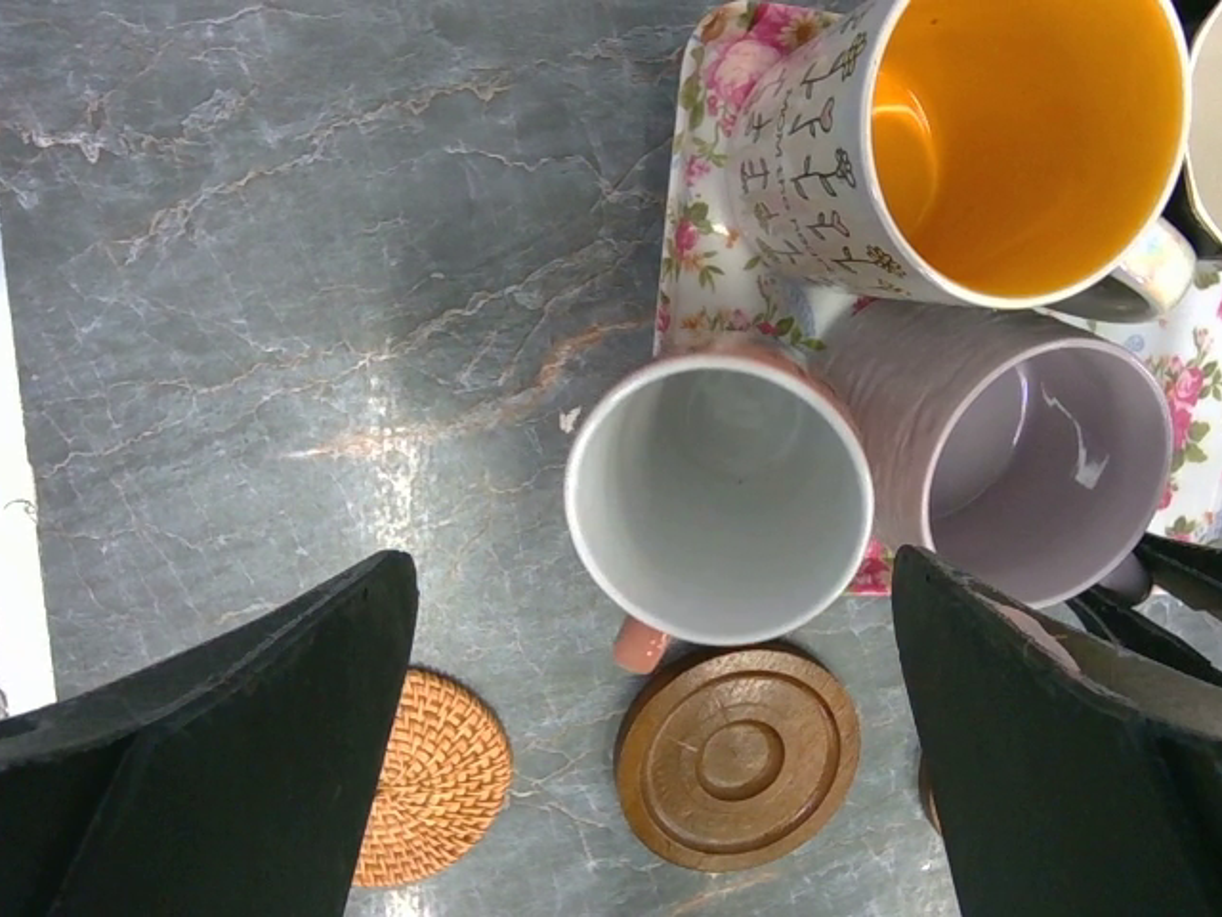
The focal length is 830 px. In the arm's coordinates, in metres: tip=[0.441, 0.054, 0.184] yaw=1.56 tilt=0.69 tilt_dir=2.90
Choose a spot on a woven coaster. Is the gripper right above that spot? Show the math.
Woven coaster: pixel (447, 759)
Spot straight below the gripper: (566, 417)
Offset right in the image ≈ -0.051 m
Offset up in the image ≈ -0.137 m
Image right, in the arm's axes = (cos(yaw), sin(yaw)) = (cos(1.56), sin(1.56)) = (0.011, 1.000)
Image up, in the arm's axes = (-sin(yaw), cos(yaw)) = (-1.000, 0.011)
Move = offset right × image right + offset up × image up = -0.051 × (0.011, 1.000) + (-0.137) × (-1.000, 0.011) = (0.136, -0.053) m
New position = tip + move = (0.441, 0.054) + (0.136, -0.053) = (0.577, 0.001) m
Distance to move = √(0.136² + (-0.053)²) = 0.146 m
Lined up (within 0.02 m)? 0.146 ≥ 0.02, so no
